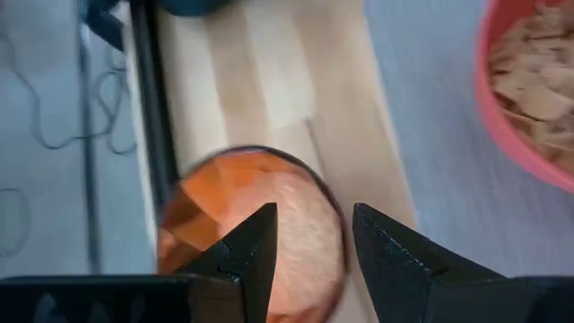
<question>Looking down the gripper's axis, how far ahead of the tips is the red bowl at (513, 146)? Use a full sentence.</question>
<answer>The fingertips would draw even with the red bowl at (513, 146) after a forward move of 0.04 meters.</answer>
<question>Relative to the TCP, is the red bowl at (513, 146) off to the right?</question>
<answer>Yes.</answer>
